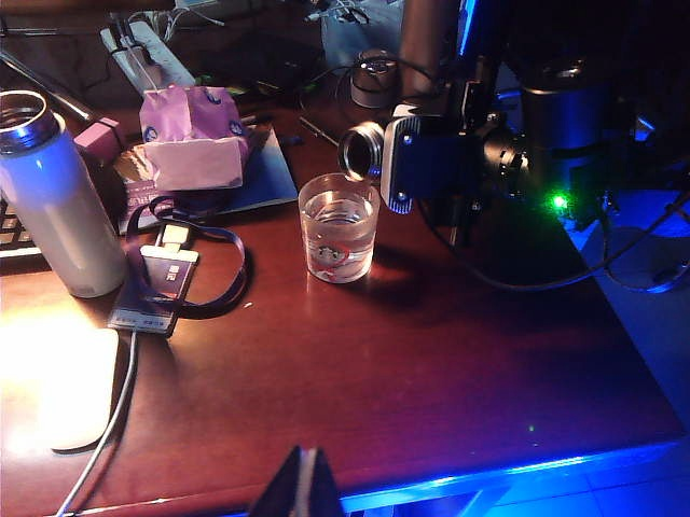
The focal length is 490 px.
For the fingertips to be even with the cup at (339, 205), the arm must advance 15.4 in.
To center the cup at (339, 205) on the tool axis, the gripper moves 0.4 in left and 4.4 in down.
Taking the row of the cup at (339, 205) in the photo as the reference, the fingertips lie below it.
